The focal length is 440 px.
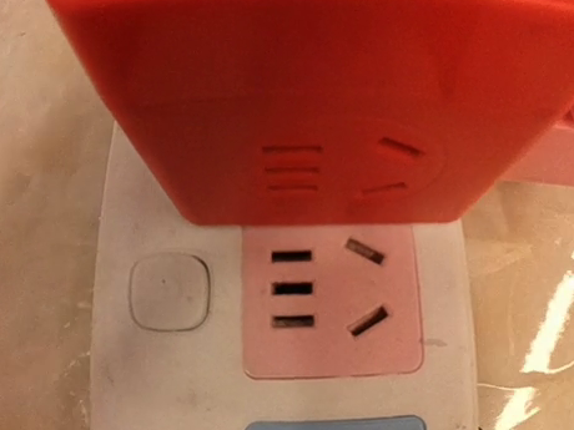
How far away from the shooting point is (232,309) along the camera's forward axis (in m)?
0.077

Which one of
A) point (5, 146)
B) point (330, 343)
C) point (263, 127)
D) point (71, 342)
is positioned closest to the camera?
point (263, 127)

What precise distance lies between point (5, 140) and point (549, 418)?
0.195 meters

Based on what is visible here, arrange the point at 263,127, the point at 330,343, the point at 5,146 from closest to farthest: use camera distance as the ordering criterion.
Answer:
the point at 263,127 → the point at 330,343 → the point at 5,146

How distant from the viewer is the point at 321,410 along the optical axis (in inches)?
2.77

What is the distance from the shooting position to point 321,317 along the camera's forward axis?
0.076 meters

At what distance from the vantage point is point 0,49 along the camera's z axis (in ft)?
0.488

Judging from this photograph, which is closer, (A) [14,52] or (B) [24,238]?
(B) [24,238]

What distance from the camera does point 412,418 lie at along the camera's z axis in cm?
7.0

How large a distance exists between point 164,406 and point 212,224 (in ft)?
0.114

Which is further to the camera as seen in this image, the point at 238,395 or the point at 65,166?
the point at 65,166

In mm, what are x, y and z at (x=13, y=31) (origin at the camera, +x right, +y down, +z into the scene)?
(-116, -80, 152)

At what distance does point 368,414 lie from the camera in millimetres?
70

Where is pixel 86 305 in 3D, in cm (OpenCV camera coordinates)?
(-5.6, 2.5, 11.2)

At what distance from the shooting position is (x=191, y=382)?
2.85 inches

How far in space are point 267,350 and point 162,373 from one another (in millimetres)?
19

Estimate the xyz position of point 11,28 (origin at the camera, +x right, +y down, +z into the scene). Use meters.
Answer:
(-0.117, -0.082, 0.153)

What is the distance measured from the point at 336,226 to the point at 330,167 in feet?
0.074

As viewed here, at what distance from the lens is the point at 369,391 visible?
0.234 feet

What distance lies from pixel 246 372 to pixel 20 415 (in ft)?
0.265

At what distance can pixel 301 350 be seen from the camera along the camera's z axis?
0.074m

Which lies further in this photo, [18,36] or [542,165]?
[18,36]

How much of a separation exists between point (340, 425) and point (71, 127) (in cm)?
12.1
